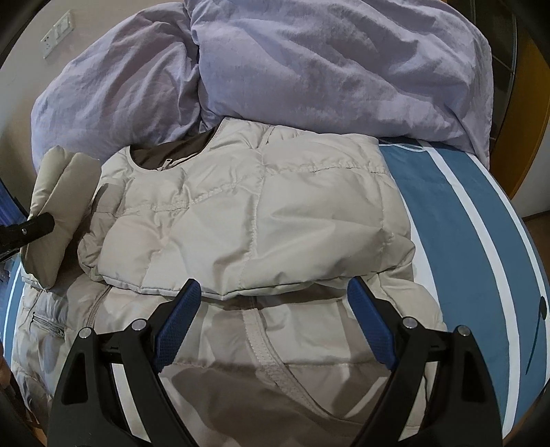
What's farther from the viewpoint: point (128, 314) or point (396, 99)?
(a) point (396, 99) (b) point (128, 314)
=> (a) point (396, 99)
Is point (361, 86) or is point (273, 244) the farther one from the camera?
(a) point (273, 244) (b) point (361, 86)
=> (b) point (361, 86)
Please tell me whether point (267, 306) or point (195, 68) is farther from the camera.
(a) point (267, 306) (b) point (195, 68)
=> (b) point (195, 68)
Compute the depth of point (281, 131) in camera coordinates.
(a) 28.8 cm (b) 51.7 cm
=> (a) 28.8 cm
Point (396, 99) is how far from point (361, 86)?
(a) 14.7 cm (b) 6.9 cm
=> (b) 6.9 cm
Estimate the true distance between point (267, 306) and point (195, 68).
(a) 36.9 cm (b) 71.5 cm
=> (a) 36.9 cm
